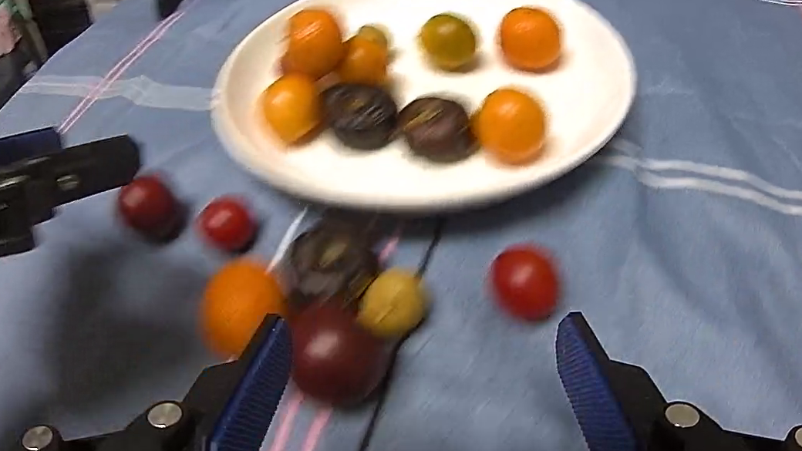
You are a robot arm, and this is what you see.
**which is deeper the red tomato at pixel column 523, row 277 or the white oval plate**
white oval plate

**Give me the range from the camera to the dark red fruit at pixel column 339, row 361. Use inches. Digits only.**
6.1

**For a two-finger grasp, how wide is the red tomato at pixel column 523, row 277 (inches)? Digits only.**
1.1

